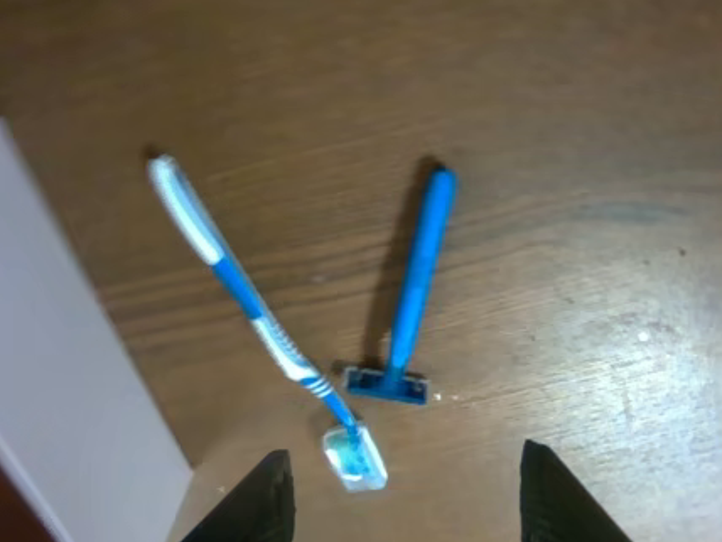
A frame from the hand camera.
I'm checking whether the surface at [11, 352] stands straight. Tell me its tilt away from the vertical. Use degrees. ~2°.
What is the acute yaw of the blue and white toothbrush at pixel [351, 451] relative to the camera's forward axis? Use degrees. ~24°.
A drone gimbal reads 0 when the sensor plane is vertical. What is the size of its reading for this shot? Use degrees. ~71°.
